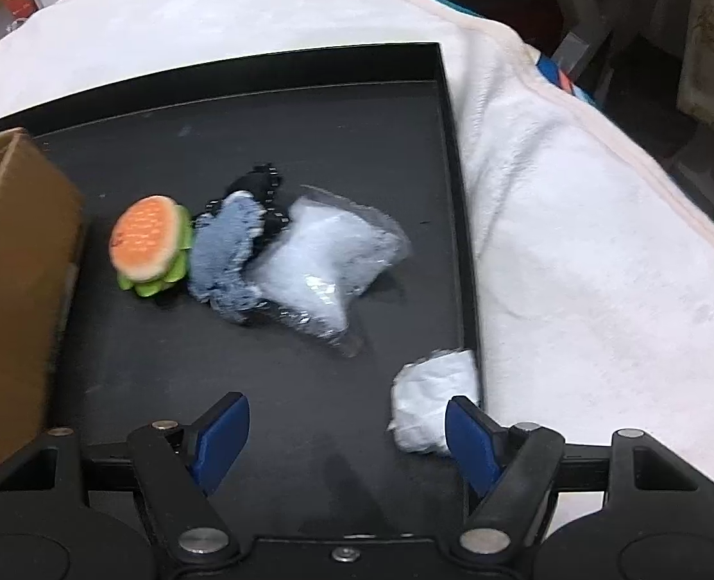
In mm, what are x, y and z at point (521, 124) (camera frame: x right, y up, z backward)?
(110, 109, -290)

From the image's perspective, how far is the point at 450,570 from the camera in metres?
0.052

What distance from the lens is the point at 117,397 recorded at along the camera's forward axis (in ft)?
0.797

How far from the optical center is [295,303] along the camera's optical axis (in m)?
0.229

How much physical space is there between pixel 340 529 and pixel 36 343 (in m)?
0.192

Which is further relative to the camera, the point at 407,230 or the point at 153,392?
the point at 407,230

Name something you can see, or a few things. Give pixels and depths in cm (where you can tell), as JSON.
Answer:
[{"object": "burger plush", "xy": [150, 244], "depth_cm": 24.6}, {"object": "crumpled white wad", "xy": [432, 401], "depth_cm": 19.3}, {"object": "clear plastic bag", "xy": [326, 263]}, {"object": "box", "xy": [6, 263], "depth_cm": 20.4}, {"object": "black tray", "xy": [333, 135], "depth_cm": 30.6}]

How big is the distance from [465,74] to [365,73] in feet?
0.236

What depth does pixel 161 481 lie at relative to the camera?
7.0 cm

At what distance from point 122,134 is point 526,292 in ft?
1.042

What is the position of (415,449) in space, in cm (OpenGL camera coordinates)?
(2.6, -7.0, -20.0)

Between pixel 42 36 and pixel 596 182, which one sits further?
pixel 42 36

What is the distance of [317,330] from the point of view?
221 millimetres

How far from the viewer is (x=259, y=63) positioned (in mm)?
312

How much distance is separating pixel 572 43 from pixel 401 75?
0.440 m

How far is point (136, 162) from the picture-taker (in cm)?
31.9

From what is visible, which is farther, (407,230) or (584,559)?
(407,230)

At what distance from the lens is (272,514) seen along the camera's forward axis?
0.211 meters
